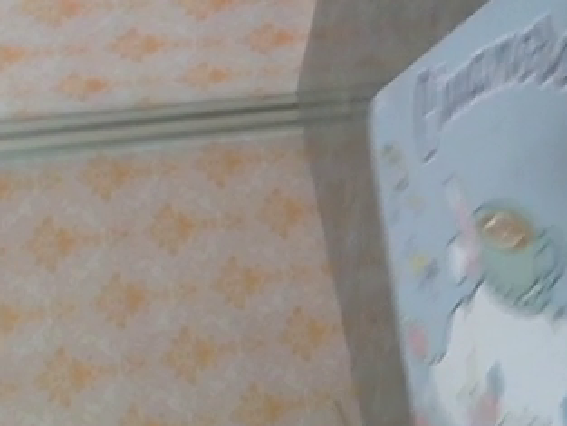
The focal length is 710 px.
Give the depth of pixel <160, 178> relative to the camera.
Around 0.832m.
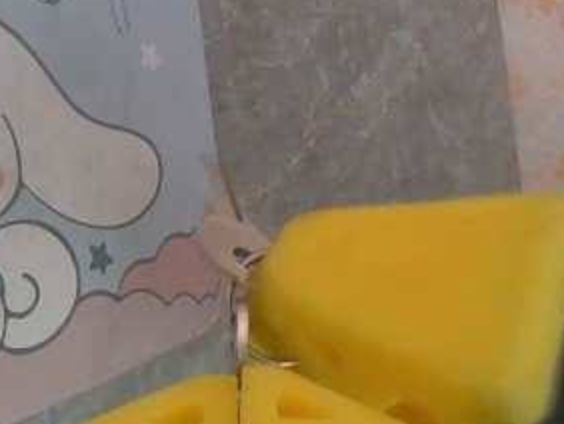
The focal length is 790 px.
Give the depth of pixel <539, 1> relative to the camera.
Around 0.619m.
